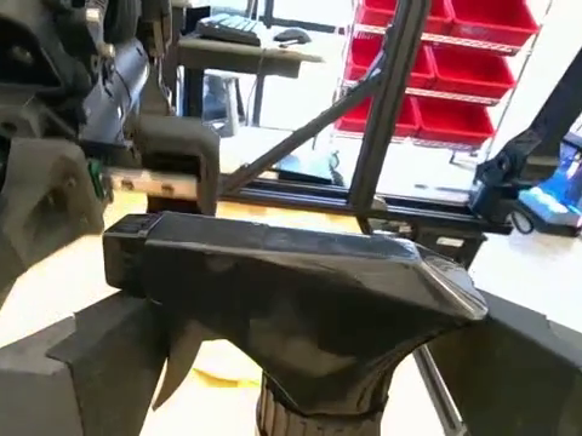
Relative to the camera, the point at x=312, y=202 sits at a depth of 66 centimeters.
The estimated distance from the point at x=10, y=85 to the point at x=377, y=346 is 20 centimeters.
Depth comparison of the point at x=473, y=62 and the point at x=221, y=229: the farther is the point at x=473, y=62.
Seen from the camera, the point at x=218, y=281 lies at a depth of 8 centimeters.
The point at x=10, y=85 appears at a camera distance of 17 centimeters.
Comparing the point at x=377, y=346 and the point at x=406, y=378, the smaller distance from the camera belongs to the point at x=377, y=346.
